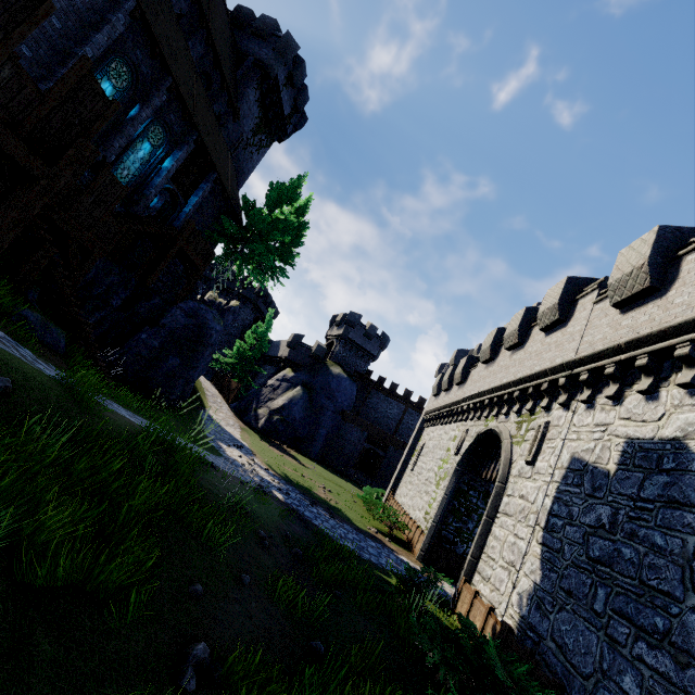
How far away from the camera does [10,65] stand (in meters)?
6.07

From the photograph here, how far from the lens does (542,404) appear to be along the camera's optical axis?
463 inches

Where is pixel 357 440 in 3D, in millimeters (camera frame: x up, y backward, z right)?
(-9878, -36969, 1098)

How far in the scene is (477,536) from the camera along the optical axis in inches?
454

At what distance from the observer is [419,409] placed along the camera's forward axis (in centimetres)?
4581

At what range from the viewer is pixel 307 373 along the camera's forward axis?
3950cm

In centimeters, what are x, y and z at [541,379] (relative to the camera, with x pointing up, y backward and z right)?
(-114, -1234, 688)

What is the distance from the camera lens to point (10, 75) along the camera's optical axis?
20.1ft

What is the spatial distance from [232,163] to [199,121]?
22.9 feet

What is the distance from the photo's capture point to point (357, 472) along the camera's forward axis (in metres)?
34.5

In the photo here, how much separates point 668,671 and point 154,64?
24397 millimetres

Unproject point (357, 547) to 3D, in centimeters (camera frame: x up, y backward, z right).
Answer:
(-729, -1264, 38)

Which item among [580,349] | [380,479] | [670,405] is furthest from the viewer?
[380,479]

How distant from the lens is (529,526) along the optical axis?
9586 millimetres

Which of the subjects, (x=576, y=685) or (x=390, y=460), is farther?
(x=390, y=460)

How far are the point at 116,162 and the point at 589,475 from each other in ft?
71.3

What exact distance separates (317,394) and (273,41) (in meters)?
31.0

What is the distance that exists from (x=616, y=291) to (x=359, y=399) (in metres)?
37.0

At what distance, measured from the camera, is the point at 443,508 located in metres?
16.2

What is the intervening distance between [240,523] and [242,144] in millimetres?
30127

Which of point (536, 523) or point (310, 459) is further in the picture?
point (310, 459)

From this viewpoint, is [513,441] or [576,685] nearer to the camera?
[576,685]

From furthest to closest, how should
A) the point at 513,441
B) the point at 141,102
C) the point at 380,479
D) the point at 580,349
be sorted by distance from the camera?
1. the point at 380,479
2. the point at 141,102
3. the point at 513,441
4. the point at 580,349
